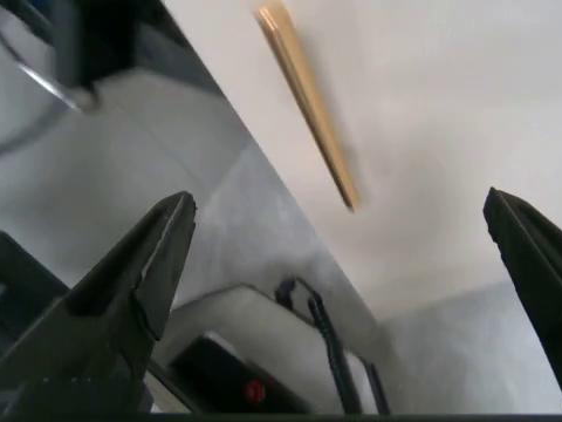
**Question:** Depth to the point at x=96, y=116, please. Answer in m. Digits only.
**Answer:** 0.755

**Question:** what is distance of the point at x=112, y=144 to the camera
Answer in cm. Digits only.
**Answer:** 80.6

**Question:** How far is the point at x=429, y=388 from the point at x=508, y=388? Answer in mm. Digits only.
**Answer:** 135

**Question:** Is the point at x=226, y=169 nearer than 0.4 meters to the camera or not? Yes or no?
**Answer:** No

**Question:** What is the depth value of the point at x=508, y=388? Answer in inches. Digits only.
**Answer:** 25.0

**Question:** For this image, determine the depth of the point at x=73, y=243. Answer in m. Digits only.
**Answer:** 0.857

